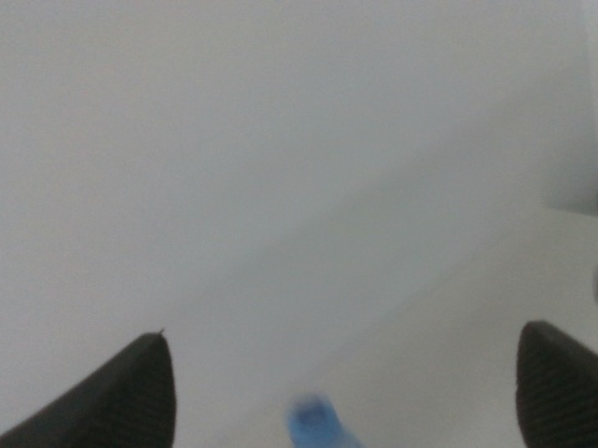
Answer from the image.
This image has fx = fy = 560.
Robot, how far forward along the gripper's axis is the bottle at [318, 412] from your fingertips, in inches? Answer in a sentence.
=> Along where the gripper points, the separation between its tips and the bottle at [318, 412] is 7.6 in.
